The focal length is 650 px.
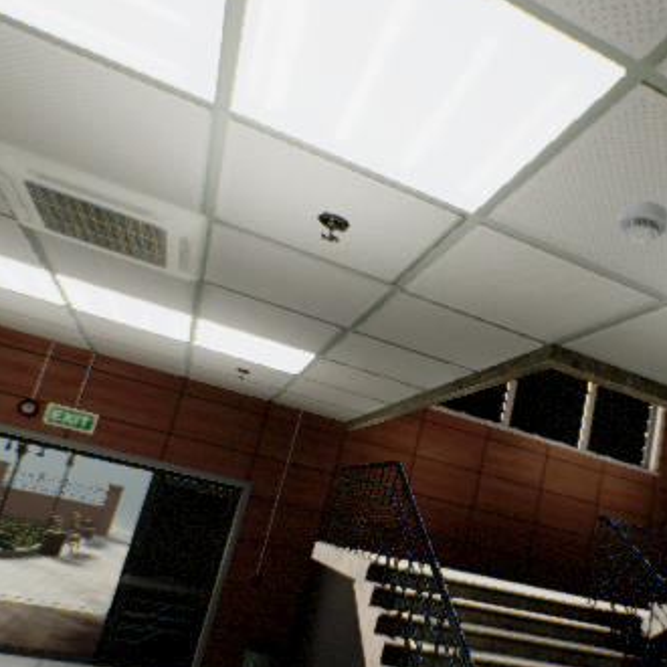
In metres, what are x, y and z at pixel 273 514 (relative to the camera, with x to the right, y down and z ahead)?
(-0.68, 2.23, 7.97)

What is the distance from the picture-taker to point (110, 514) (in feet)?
97.8

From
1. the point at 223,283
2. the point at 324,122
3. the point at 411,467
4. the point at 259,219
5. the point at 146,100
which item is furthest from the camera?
the point at 411,467

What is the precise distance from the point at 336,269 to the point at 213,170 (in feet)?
2.85

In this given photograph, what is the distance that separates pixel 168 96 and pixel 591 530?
8.59m

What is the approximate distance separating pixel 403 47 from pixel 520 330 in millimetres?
2097

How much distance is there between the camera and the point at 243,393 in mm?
8175

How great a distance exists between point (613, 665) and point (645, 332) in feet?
13.1

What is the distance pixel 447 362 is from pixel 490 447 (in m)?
4.62

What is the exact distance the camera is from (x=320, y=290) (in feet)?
12.8

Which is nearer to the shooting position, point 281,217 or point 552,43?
point 552,43

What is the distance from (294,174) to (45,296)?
12.7 ft

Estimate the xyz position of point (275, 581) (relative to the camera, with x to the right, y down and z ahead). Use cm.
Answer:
(-65, 302, 781)

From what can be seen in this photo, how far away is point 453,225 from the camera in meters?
2.70

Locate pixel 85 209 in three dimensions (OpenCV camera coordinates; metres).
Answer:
(-1.18, -0.59, 3.57)

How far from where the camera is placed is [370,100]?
212 centimetres

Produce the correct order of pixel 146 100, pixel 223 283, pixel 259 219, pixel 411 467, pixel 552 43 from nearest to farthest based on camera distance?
pixel 552 43 < pixel 146 100 < pixel 259 219 < pixel 223 283 < pixel 411 467

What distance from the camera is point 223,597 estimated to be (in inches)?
301

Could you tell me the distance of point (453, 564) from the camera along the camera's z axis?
8309mm

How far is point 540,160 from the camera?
2136mm

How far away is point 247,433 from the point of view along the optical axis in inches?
321

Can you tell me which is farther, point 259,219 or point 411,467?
point 411,467

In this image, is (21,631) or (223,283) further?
(21,631)
